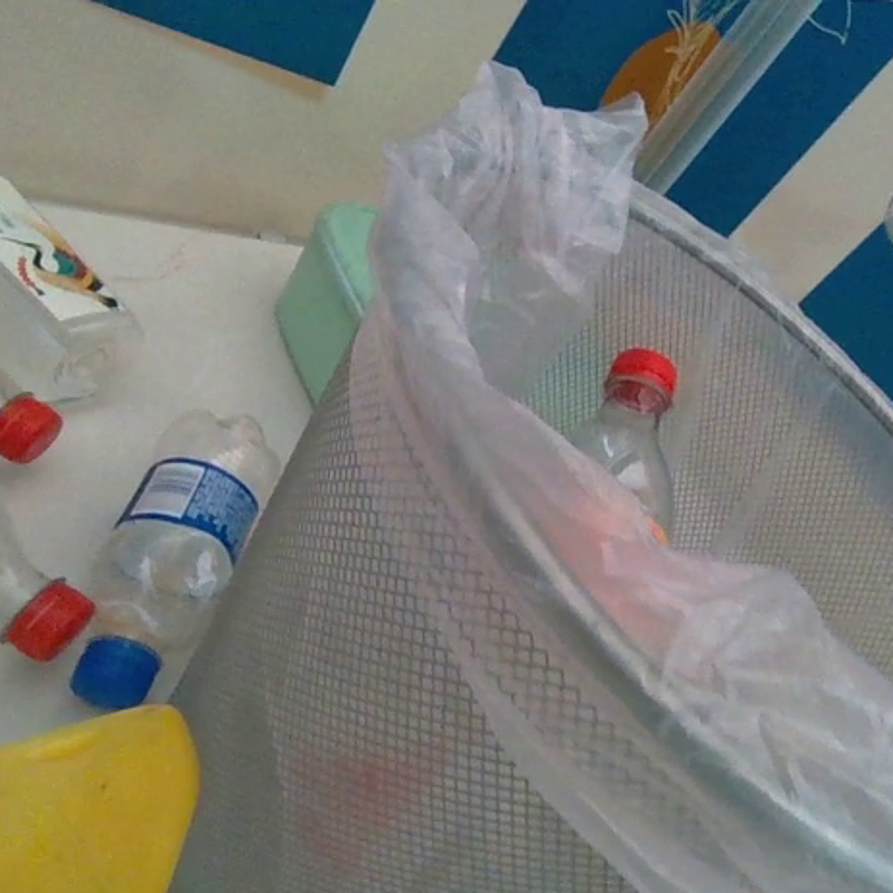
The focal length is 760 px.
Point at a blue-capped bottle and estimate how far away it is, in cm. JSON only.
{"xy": [168, 558], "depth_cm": 34.0}
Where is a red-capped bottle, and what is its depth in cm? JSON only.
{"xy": [618, 438], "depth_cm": 32.0}
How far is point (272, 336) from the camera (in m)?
0.556
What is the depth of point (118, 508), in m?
0.395
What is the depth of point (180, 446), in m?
0.381
